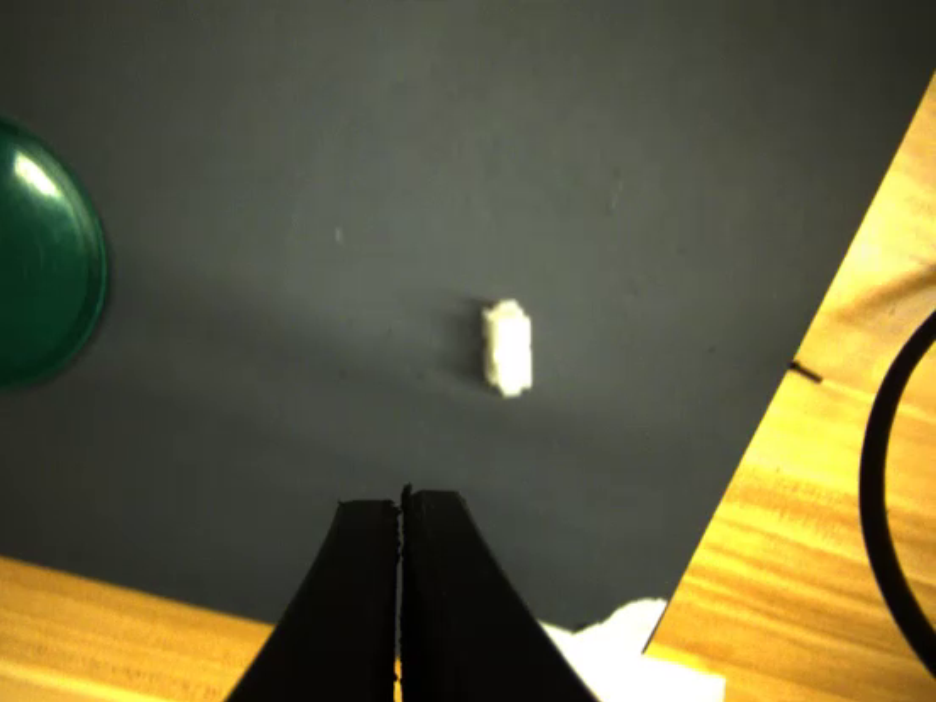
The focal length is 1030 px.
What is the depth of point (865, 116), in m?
0.276
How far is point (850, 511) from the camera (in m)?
0.310
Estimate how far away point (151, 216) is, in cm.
26.8
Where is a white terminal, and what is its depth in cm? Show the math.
Location: (507, 331)
Edge pixels: (506, 300), (509, 395)
Apparent size = sqrt((509 - 506)^2 + (395 - 300)^2) = 95 px
Real size ≈ 2.6 cm
Distance = focal length * real size / apparent size = 1030 * 2.6 / 95 = 28.2 cm
